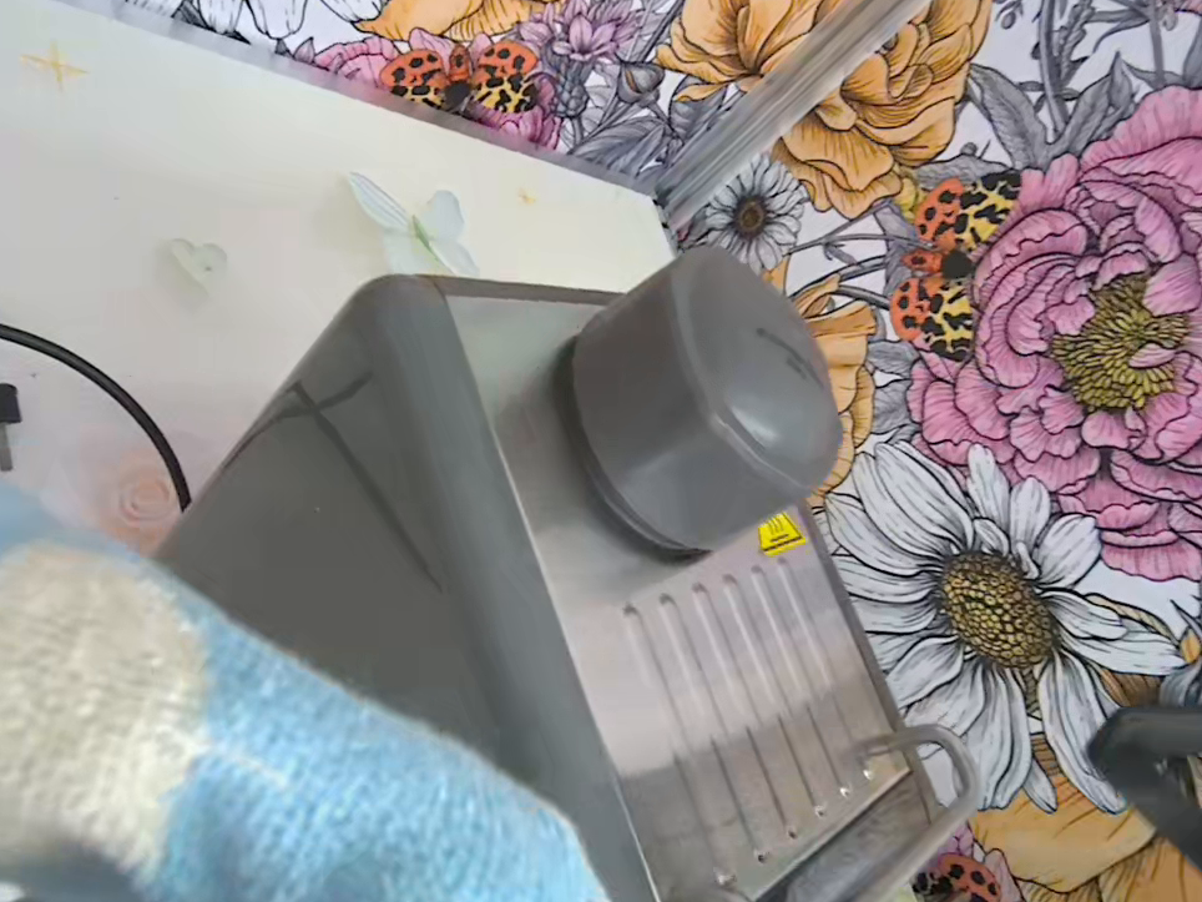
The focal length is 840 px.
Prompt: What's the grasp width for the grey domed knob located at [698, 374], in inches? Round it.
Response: Around 3 inches across.

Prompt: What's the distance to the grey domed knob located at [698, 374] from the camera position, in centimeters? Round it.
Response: Approximately 21 centimeters.

